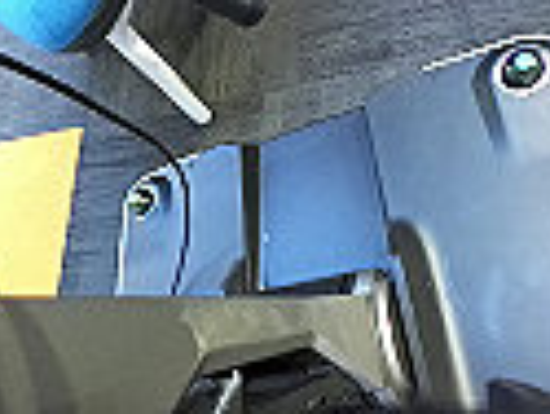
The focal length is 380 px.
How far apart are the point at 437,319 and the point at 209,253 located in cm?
31.1

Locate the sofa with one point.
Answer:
[41, 11]

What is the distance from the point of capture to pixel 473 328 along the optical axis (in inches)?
13.97

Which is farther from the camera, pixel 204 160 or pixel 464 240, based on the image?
pixel 204 160

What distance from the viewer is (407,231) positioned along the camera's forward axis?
1.369 ft

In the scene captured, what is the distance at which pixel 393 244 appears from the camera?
0.419 m

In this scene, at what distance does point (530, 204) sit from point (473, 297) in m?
0.111

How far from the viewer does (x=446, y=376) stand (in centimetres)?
35.1

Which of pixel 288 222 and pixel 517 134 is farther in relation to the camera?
pixel 288 222

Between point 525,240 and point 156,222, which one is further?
point 156,222

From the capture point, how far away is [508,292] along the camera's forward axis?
351 millimetres

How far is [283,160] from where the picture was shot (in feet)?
1.942

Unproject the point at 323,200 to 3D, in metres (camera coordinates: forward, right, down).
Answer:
(0.523, 0.067, -0.009)

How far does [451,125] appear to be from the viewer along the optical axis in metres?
0.438

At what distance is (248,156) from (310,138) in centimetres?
9.8

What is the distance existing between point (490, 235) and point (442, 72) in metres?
0.215

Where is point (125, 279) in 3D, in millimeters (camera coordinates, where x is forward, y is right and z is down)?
(605, -228, 112)

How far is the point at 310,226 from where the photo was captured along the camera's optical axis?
1.686ft
